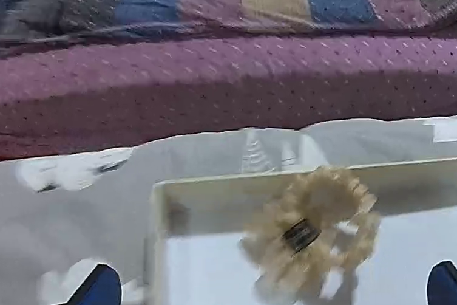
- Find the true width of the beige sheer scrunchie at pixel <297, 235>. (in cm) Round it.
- 9 cm
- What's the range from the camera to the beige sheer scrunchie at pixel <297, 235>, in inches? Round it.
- 9 in
